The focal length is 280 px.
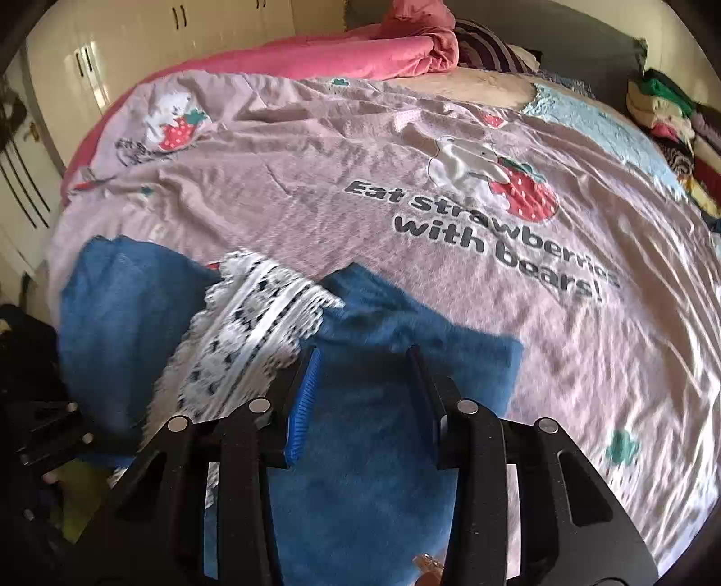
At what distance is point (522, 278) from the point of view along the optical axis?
173 millimetres

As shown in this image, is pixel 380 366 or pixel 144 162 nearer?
pixel 380 366

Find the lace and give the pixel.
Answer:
(253,333)

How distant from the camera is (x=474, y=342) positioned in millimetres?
123

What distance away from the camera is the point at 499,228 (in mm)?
200

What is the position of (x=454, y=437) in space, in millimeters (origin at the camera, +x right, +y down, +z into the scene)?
(28, 44, 69)

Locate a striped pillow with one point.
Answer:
[490,49]

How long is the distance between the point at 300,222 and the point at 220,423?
17.9cm

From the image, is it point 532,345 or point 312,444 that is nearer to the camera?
point 312,444

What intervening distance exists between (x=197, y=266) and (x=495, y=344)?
209mm

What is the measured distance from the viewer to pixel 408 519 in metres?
0.085

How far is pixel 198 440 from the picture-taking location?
6.3cm

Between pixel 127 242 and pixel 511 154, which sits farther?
pixel 511 154

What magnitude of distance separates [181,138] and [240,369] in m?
0.492

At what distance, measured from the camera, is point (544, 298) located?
0.534 feet

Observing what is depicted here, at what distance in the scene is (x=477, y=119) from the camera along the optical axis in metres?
0.358

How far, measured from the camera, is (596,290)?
0.537 ft

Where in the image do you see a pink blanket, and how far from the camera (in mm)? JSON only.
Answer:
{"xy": [360, 49], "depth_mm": 551}

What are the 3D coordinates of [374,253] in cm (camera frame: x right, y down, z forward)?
(1.0, -2.4, 19.5)

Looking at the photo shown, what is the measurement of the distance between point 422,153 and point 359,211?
0.120 meters
